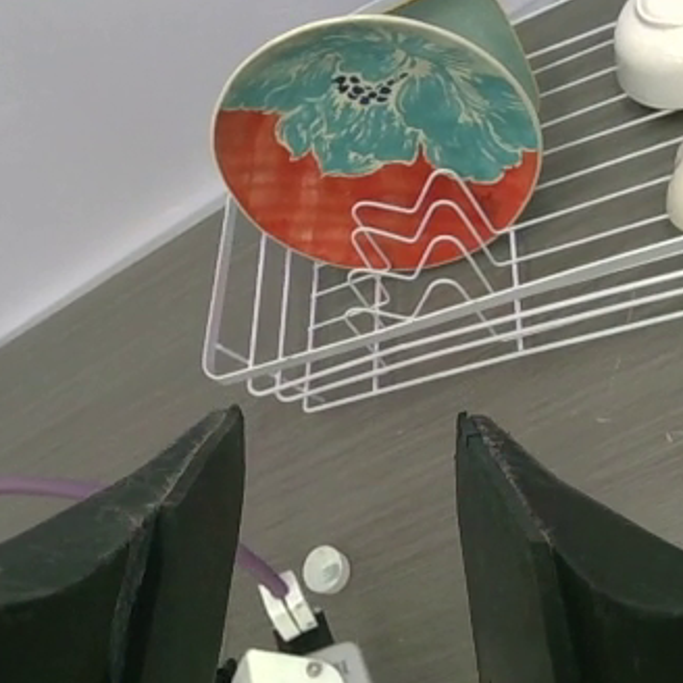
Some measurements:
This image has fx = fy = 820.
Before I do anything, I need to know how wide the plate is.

212 millimetres

